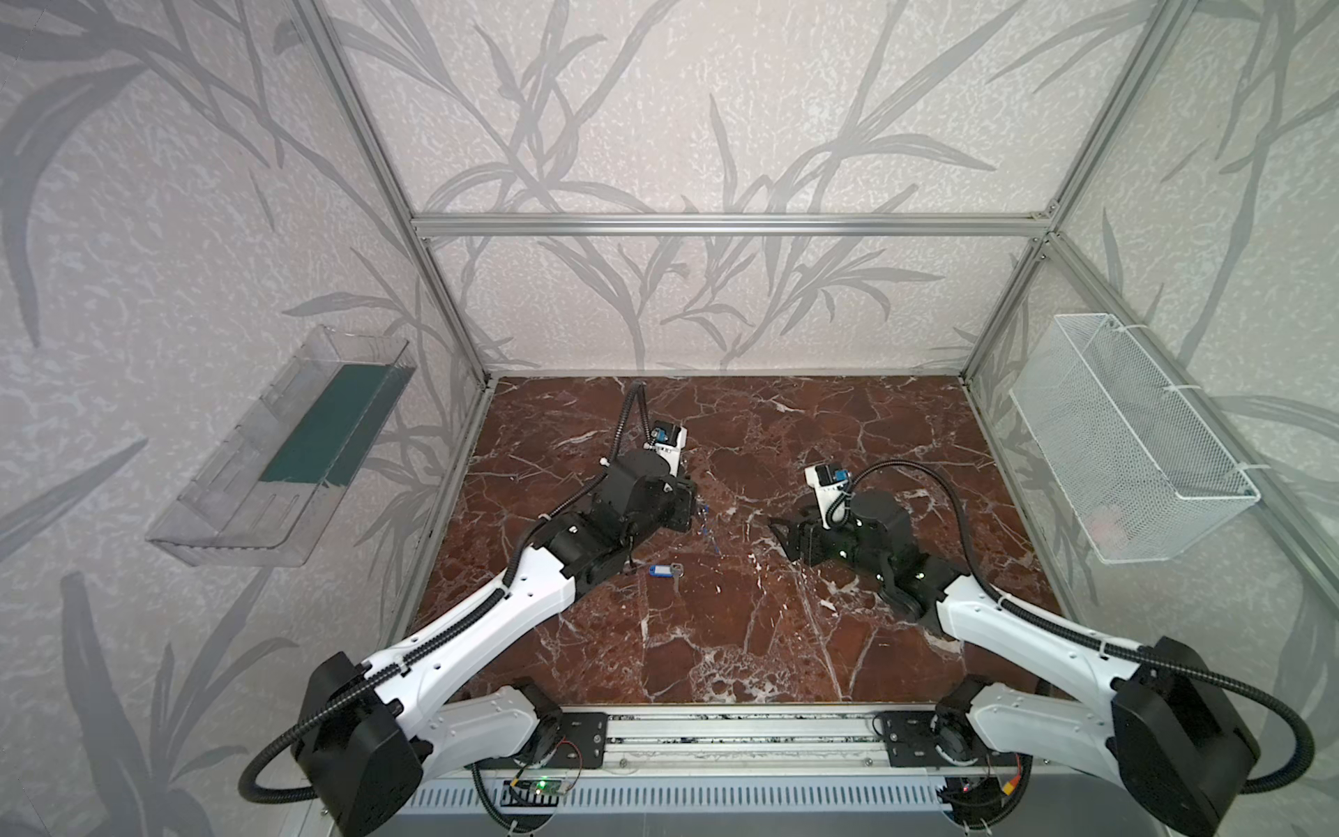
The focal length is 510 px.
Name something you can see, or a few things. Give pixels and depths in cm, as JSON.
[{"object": "green circuit board", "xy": [535, 786], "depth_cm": 71.7}, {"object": "aluminium frame crossbar", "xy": [993, 226], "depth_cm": 97.6}]
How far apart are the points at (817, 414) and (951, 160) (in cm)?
54.8
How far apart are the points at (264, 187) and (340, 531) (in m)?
0.504
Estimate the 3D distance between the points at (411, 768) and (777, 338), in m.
1.019
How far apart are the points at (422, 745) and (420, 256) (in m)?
0.866
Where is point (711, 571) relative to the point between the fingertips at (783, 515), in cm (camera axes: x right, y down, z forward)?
-11.5, 11.9, 9.4
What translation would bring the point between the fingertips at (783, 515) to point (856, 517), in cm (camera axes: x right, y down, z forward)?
6.3, -3.2, -18.4
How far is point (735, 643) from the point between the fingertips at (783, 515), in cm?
22.8
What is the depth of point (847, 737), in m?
0.767
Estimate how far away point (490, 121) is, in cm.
85.2
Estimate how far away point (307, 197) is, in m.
0.744
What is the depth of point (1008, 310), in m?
1.109
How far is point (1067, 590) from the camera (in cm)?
95.1
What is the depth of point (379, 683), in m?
0.407
